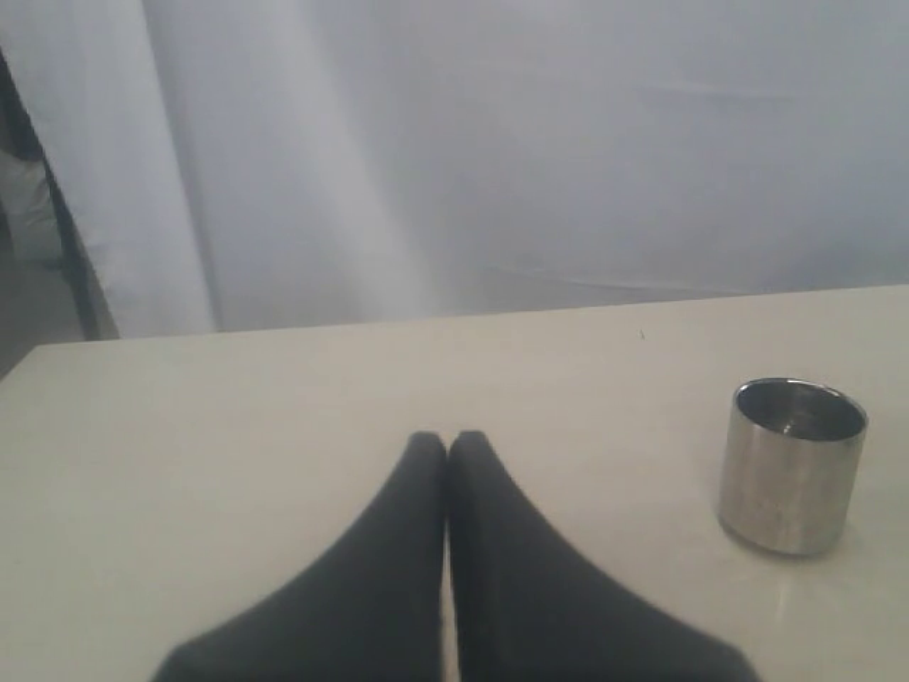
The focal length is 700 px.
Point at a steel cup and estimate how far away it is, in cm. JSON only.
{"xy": [791, 461], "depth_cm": 39.9}
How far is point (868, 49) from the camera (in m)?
0.823
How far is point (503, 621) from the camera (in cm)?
6.2
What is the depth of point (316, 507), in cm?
50.0
